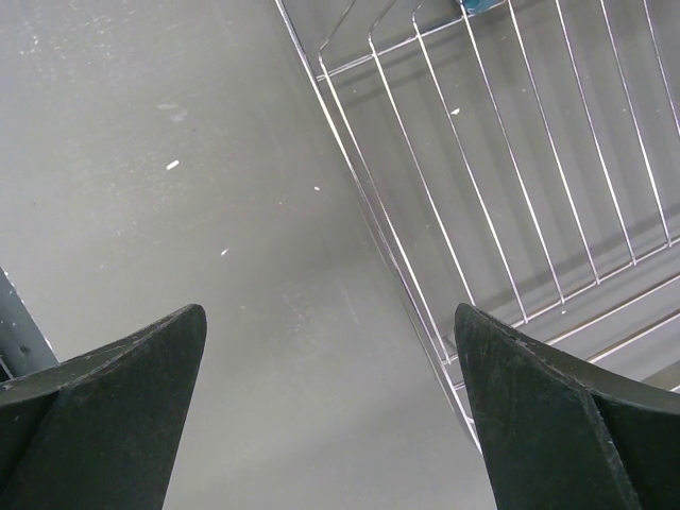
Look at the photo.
[INFO] fingertip plane to the dish rack @ <506, 132> (cm): 16.9
[INFO] the dish rack @ <506, 132> lateral offset (cm): right: 11.9
